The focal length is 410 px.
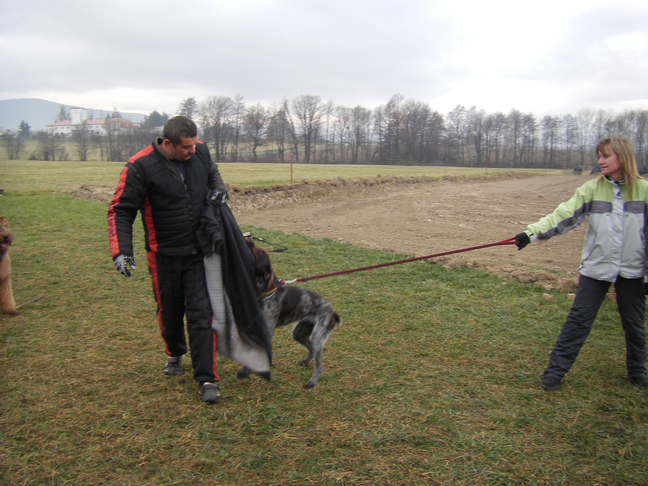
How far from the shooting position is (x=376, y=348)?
4309mm

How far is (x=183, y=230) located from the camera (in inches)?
123

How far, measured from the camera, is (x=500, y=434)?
9.56 ft

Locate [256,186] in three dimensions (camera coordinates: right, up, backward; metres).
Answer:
(-2.95, 2.43, -17.91)

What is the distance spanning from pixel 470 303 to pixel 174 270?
403 centimetres

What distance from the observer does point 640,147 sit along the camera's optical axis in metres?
60.8

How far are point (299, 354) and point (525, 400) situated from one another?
2.10 metres

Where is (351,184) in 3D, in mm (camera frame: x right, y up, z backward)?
(1383, 2964, -20859)

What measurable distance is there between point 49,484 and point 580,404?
3756 millimetres

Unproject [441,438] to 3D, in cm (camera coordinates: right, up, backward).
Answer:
(81, -135, -285)

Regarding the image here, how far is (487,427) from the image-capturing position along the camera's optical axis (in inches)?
118

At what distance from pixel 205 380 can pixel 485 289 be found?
4485 mm

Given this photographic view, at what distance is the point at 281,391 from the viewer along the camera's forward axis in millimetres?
3475

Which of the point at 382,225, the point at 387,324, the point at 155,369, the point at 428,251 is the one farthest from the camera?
the point at 382,225

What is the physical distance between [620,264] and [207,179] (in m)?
3.42

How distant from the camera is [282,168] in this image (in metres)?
40.4

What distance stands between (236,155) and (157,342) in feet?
202

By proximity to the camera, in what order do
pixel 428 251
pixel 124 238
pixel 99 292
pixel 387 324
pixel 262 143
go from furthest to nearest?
pixel 262 143 > pixel 428 251 > pixel 99 292 > pixel 387 324 > pixel 124 238

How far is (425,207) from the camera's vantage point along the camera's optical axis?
51.4 ft

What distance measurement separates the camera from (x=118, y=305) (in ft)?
18.4

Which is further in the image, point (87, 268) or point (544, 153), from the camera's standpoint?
point (544, 153)

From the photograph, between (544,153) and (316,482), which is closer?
(316,482)

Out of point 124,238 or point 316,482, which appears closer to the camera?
point 316,482
